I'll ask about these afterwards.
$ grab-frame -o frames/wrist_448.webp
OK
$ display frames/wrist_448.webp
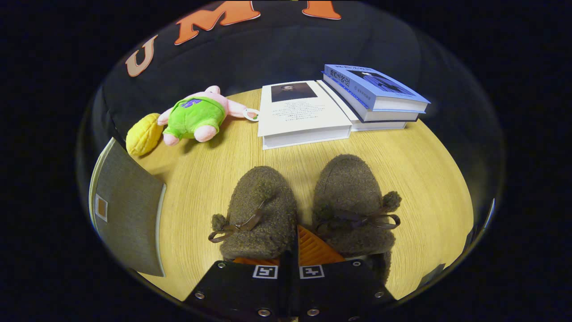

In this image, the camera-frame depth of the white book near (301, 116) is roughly 26.9 centimeters.
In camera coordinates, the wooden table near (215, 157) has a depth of 27.5 centimeters.
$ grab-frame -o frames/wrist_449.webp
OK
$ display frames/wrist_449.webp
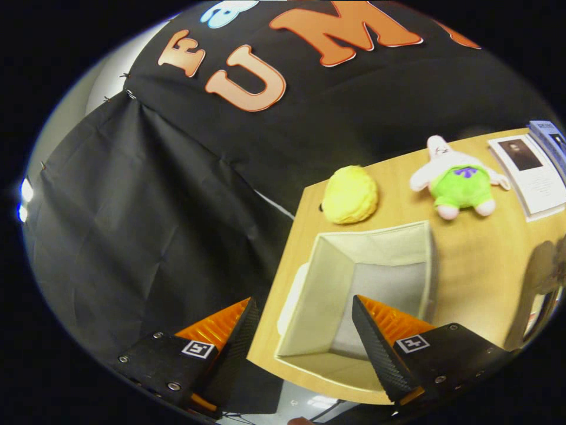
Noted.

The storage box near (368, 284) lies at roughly 36.3 centimeters from the camera.
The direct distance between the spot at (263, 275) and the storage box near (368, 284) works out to 70.6 centimeters.
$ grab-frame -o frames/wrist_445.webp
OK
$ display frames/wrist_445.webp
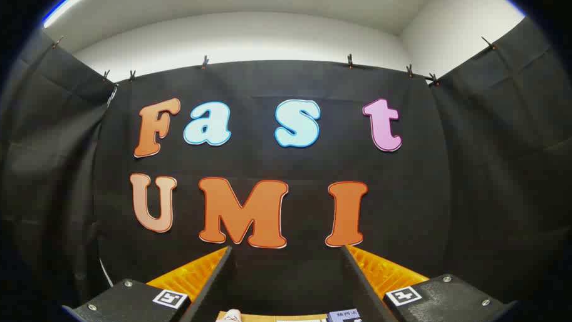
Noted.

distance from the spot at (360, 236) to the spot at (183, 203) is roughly 77.0 centimeters
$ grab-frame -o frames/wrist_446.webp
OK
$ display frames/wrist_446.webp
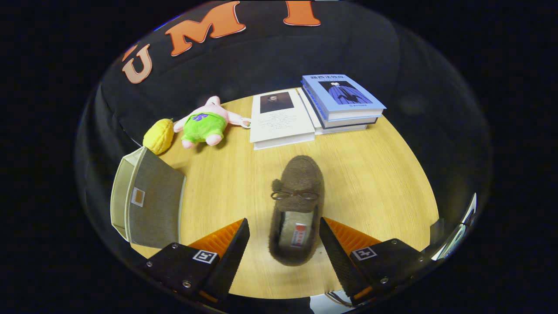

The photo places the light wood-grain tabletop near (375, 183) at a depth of 28.5 centimeters.
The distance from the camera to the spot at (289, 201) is 21.3 centimeters.
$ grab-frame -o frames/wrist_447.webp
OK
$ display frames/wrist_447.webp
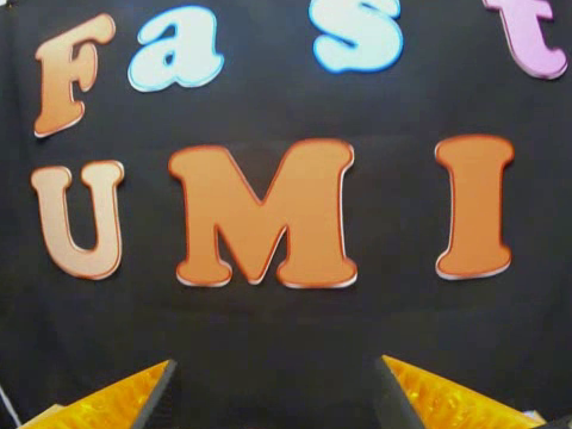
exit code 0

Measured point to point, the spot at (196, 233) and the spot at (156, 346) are 33.2 centimeters apart.
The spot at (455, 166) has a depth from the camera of 71.1 centimeters.
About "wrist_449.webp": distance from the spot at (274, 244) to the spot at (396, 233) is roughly 86.3 centimeters
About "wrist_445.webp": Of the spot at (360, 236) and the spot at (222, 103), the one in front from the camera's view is the spot at (360, 236).
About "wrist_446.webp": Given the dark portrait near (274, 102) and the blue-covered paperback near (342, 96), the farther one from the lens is the dark portrait.
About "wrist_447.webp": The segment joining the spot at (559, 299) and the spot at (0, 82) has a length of 162.5 centimeters.
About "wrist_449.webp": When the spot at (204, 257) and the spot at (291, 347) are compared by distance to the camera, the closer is the spot at (291, 347).
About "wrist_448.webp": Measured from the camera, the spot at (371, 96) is 19.2 centimeters away.
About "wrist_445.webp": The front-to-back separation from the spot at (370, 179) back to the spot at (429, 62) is 58.3 centimeters.
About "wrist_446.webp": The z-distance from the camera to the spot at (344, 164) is 32.9 centimeters.
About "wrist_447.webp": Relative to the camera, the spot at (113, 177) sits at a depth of 82.8 centimeters.
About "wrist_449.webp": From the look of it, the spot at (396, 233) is 23.7 centimeters from the camera.
